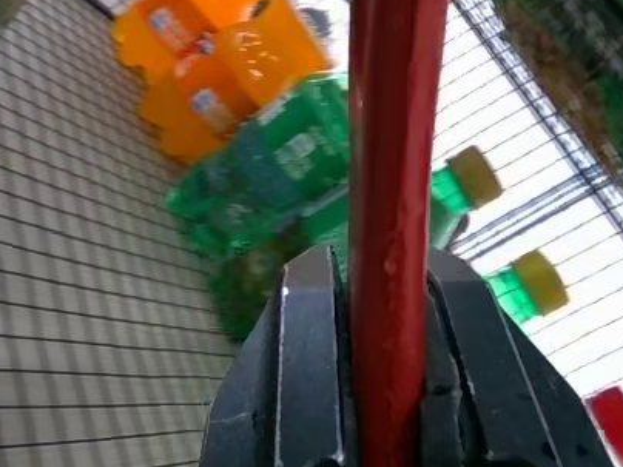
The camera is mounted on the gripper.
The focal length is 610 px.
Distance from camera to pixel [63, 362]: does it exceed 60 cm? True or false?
false
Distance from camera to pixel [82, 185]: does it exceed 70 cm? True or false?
false
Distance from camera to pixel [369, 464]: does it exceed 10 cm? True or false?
false
